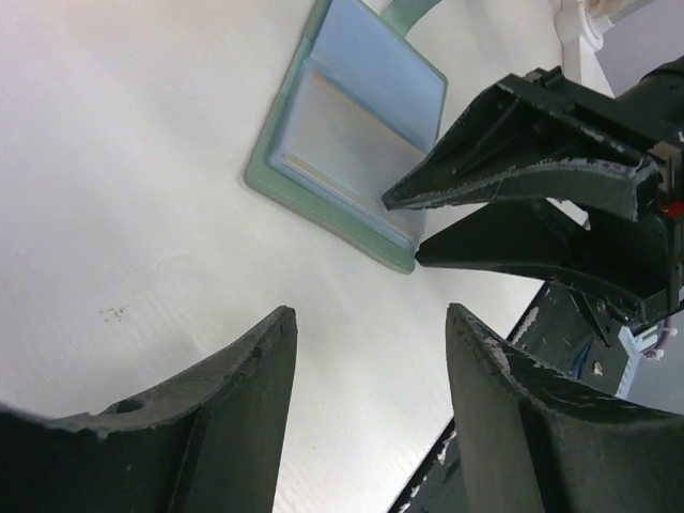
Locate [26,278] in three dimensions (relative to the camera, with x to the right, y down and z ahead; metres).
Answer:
(-0.103, 0.007, 0.157)

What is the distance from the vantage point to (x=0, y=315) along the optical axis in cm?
15.1

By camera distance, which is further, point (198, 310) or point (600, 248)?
point (600, 248)

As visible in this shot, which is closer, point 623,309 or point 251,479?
point 251,479

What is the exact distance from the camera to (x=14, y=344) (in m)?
0.151

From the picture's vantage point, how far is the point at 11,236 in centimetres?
15.8

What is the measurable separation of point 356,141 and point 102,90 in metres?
0.119

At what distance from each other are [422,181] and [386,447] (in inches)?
5.18

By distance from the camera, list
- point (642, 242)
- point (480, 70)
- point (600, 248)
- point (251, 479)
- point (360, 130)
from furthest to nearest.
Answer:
1. point (480, 70)
2. point (360, 130)
3. point (600, 248)
4. point (642, 242)
5. point (251, 479)

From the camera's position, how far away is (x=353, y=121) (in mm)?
252

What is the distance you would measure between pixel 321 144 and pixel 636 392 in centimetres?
36.2

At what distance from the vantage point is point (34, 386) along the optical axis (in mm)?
152

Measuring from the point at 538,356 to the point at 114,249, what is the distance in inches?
10.72

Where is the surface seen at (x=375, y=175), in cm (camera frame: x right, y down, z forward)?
(1.9, -4.4, 24.9)

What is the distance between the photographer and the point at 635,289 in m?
0.189

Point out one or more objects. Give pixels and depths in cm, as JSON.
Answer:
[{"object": "holder", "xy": [354, 134], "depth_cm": 24.9}]

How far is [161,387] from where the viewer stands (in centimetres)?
8.7

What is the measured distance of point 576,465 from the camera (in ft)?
0.166
